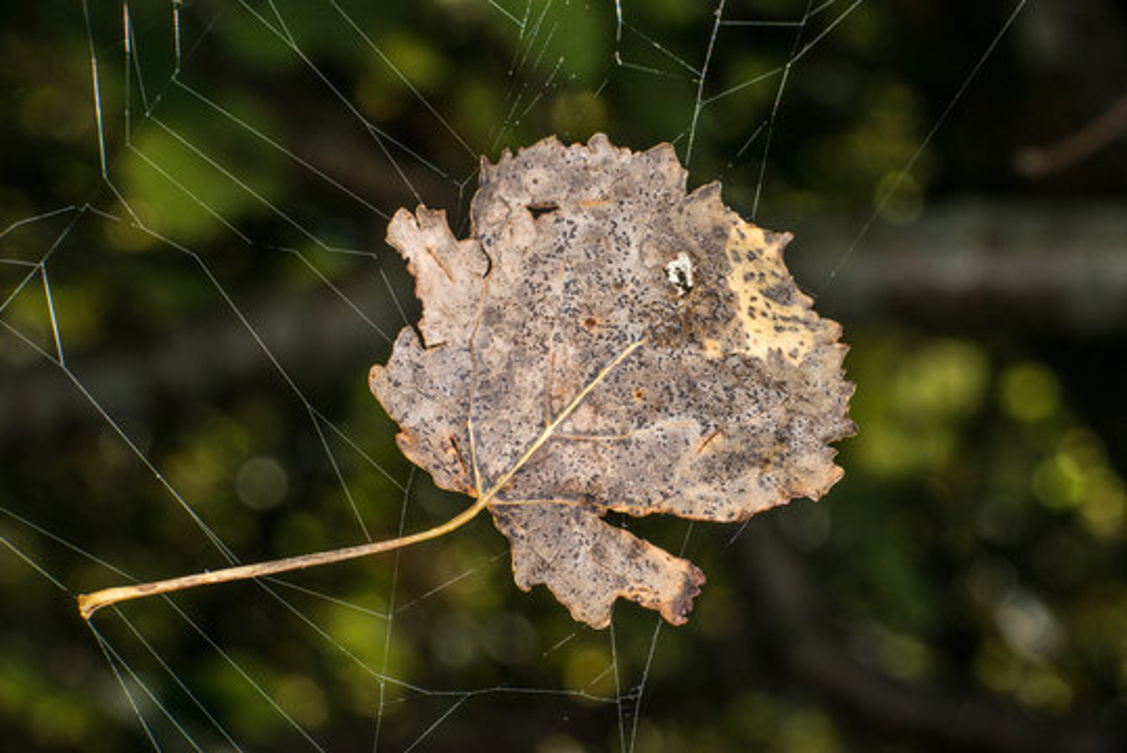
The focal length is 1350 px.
Prompt: Please report the distance between the lens and the leaf stem. Reply in plain English.
Response: Roughly 13.6 centimetres.

Prompt: Please report the distance between the lens and the decaying leaf tissue. Reply in plain English.
Response: Roughly 14.3 centimetres.

Prompt: Please report the distance between the lens and the point at (563, 346). Reply in plain English.
Response: Roughly 14.4 centimetres.

Prompt: Please report the distance between the lens and the point at (527, 277). Reply in plain English.
Response: Roughly 14.3 centimetres.

